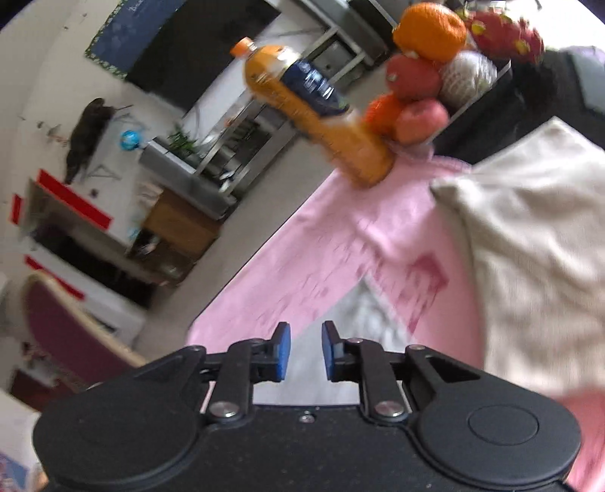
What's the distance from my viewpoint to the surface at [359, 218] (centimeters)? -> I'd say 41.6 cm.
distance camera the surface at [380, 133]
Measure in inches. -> Roughly 16.0 in from the viewpoint.
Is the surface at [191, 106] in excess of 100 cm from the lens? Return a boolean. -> True
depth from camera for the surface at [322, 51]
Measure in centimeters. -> It's about 179.1 cm away.
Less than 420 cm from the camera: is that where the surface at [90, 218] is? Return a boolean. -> True
